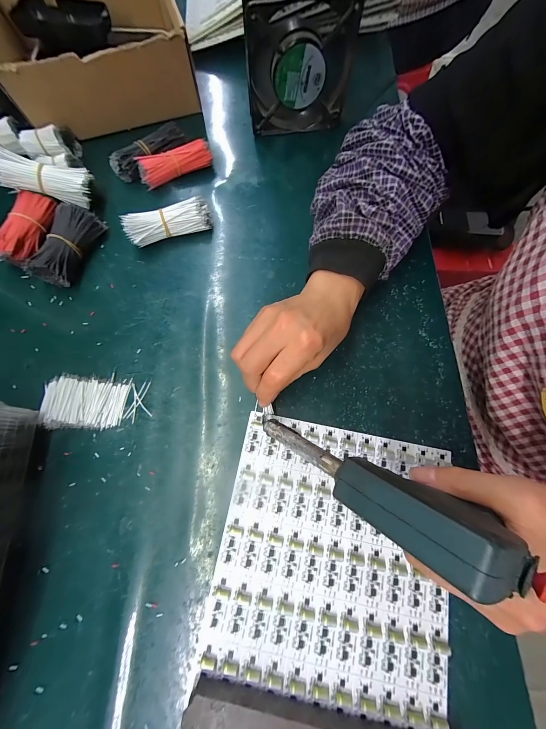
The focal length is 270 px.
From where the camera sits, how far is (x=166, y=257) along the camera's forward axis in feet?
1.056

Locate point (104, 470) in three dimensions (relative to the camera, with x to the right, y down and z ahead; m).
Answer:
(-0.160, 0.100, 0.253)

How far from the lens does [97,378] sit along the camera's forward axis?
274 mm

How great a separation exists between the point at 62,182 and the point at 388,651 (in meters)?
0.559

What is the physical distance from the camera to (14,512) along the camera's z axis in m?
0.236

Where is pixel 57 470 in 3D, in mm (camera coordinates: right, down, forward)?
(-204, 101, 252)

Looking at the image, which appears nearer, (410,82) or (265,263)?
(265,263)

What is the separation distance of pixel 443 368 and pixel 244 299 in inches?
8.96

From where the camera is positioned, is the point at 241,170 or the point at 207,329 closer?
the point at 207,329

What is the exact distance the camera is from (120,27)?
0.366 meters

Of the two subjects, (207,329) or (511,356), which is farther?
(207,329)

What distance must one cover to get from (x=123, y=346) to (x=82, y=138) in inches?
12.72

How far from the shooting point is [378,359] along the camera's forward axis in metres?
0.284

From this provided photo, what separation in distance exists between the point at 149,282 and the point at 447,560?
34.7 cm

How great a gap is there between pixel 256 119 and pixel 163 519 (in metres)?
0.484

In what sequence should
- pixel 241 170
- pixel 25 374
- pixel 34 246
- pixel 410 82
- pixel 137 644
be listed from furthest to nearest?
pixel 410 82
pixel 241 170
pixel 34 246
pixel 25 374
pixel 137 644

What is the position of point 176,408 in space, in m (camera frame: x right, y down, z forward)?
(-0.099, 0.044, 0.272)

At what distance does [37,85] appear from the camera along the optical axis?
0.308 metres

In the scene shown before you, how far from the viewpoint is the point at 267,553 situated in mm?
232

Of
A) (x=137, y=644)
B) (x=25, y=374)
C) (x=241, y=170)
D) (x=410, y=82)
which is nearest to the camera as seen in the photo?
(x=137, y=644)

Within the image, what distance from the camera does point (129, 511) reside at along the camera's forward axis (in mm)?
244

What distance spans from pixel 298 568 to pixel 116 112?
57.6 centimetres

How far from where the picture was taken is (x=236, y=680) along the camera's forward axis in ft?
0.676
